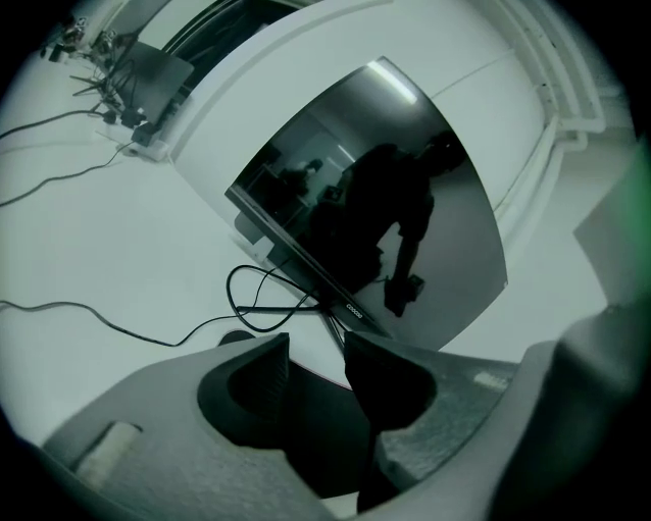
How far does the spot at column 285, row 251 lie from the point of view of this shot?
About 25.0 cm from the camera.
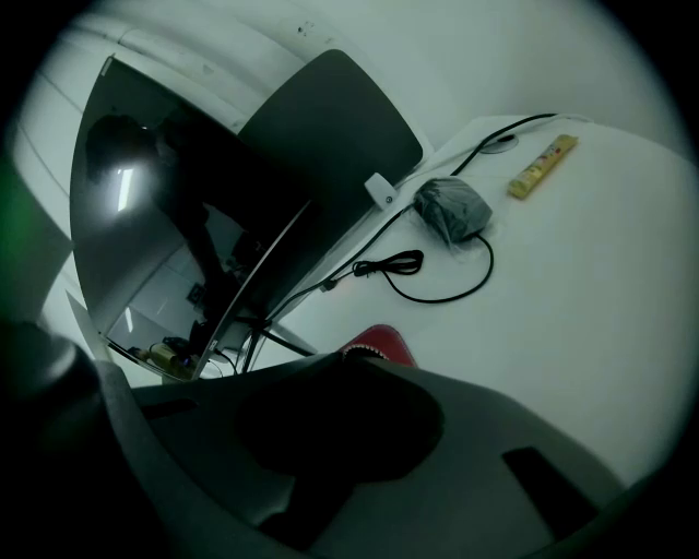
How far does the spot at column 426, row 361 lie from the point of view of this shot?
About 11.7 cm from the camera.
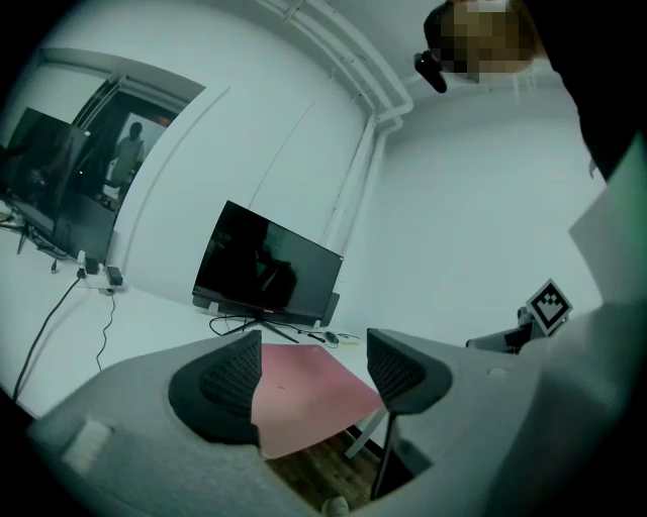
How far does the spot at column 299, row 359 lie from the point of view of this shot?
About 51.8 cm from the camera.
